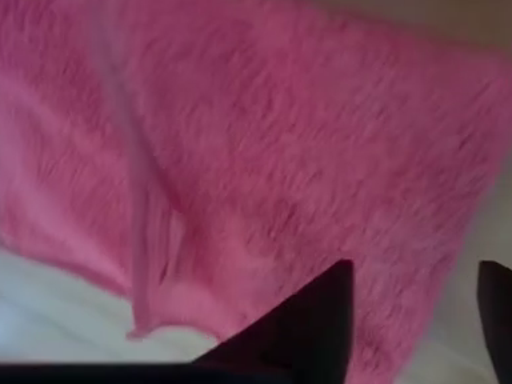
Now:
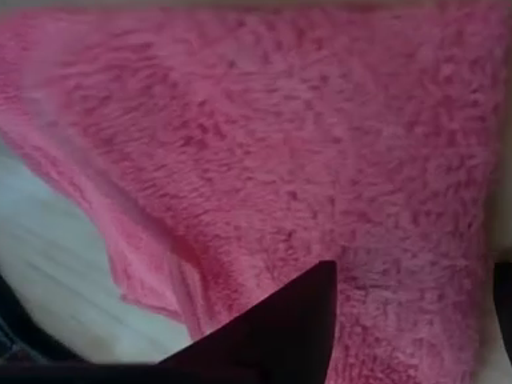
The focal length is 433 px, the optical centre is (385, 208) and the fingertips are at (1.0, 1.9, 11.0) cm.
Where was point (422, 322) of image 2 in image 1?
[407, 291]
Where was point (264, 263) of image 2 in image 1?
[256, 227]
